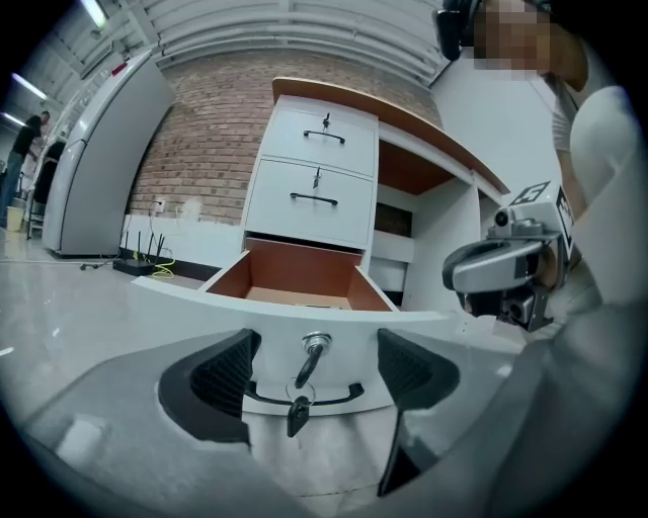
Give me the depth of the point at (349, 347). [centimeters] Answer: 9.6 cm
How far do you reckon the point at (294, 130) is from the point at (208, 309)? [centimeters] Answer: 46.8 cm
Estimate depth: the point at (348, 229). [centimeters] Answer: 37.1 cm
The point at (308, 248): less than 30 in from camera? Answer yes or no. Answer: Yes
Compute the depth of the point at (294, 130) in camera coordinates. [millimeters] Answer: 351 mm
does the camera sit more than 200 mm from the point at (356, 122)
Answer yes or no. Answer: Yes
